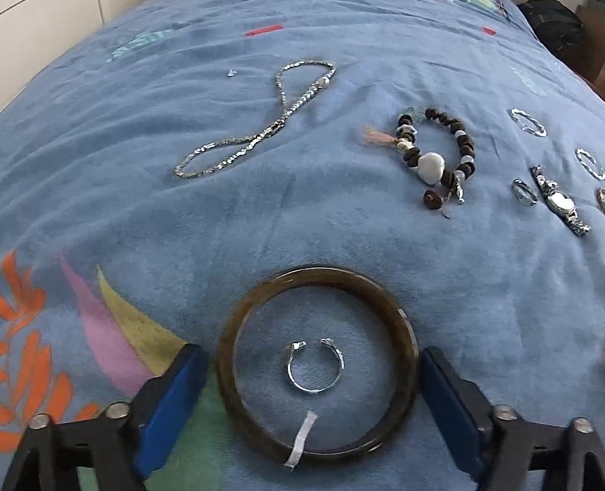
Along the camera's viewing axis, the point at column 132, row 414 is 0.063 m out.
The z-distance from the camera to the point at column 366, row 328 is 0.109 m.
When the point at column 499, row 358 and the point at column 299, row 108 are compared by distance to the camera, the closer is the point at column 499, row 358.
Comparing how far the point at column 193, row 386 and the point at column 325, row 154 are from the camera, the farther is the point at column 325, row 154.
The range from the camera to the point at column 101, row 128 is 0.176 m.
